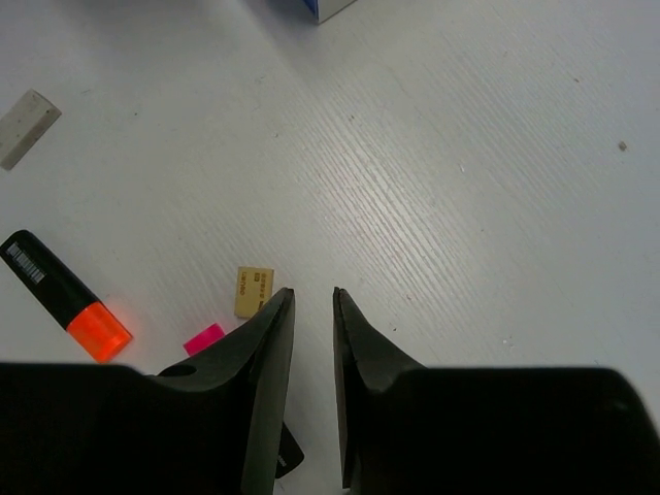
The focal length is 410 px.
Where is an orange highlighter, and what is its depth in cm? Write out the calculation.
Location: (52, 283)
Opposite edges: (7, 239), (119, 351)
Apparent size = √((119 - 7)² + (351 - 239)²) = 158 px
True size ≈ 10.6 cm
Depth = focal length · true size / apparent size = 410 · 10.6 / 158 = 27.5 cm
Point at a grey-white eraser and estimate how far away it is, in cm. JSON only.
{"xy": [24, 124], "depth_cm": 27.1}
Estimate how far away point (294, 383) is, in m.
0.268
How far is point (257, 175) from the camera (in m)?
0.277
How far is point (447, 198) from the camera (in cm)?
27.5
